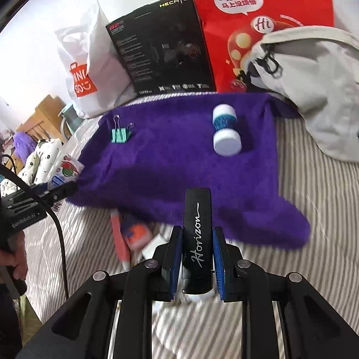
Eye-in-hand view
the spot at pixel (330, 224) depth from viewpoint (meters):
0.133
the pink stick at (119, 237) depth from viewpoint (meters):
0.200
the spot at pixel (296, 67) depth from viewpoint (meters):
0.137
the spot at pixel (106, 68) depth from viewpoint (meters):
0.322
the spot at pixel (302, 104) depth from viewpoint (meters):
0.156
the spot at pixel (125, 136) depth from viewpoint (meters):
0.310
